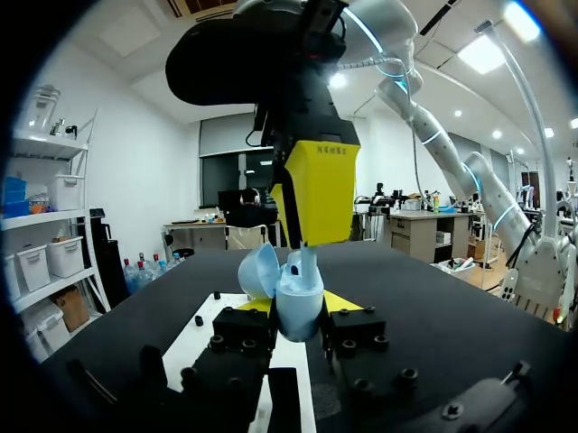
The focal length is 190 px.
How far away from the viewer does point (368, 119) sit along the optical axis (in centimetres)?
282.2

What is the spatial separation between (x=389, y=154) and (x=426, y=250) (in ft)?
5.79

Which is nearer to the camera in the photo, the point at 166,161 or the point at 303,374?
the point at 303,374

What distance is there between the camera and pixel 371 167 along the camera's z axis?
9.537ft

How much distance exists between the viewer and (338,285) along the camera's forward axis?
34.3cm

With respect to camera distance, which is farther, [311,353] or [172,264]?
[172,264]

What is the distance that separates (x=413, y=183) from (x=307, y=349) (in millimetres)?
3278

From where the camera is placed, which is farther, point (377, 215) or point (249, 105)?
point (249, 105)

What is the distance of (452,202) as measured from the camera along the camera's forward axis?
255.8 cm

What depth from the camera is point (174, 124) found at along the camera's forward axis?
7.643ft

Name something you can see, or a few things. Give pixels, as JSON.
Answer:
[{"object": "pale blue earbud case", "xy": [296, 286]}]

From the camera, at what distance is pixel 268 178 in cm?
303.8

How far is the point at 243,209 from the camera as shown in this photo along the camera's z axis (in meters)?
1.89

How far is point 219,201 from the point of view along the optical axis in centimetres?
251.9

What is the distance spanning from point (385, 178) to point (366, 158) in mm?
475

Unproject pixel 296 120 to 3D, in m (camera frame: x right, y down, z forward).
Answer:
(0.000, -0.037, 0.063)

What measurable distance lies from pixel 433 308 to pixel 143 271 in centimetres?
193.4

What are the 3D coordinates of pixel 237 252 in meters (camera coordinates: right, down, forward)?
(-0.208, 0.111, 0.630)
